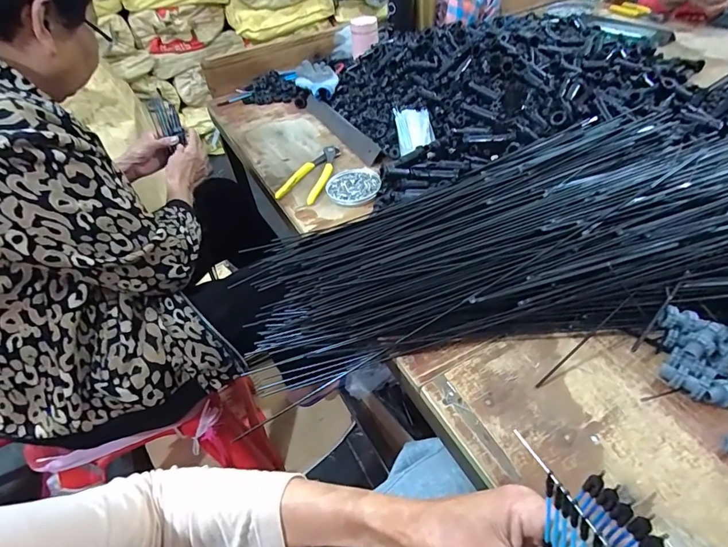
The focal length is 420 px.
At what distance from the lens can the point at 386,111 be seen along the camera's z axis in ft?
2.725

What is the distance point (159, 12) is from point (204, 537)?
2.063 metres

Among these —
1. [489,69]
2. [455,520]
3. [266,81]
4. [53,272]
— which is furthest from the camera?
[266,81]

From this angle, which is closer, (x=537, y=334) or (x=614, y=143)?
(x=537, y=334)

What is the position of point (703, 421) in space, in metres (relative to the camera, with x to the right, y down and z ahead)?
(0.310, 0.135, 0.385)

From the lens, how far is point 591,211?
488mm

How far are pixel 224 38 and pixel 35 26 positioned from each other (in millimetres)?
1581

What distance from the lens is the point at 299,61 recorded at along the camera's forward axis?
104.1 cm

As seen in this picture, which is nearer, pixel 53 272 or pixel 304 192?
pixel 53 272

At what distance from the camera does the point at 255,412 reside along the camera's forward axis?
3.927ft

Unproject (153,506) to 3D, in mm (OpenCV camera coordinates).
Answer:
(-172, 189, 343)

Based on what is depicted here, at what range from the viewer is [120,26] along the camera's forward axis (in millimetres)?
1679

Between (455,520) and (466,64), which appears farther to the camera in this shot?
(466,64)

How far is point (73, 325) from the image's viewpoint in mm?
596

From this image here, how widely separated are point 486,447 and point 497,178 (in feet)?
1.110

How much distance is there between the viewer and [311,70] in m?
0.986

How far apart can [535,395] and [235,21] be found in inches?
78.48

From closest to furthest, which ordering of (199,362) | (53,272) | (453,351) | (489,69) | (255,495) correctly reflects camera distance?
1. (255,495)
2. (453,351)
3. (53,272)
4. (199,362)
5. (489,69)

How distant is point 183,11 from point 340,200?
167.3cm

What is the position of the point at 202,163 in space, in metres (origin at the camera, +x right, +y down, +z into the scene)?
(-0.328, -0.224, 0.859)

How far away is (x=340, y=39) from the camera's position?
102.3 cm

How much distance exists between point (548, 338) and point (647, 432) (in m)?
0.122

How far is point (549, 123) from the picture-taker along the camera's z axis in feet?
2.240
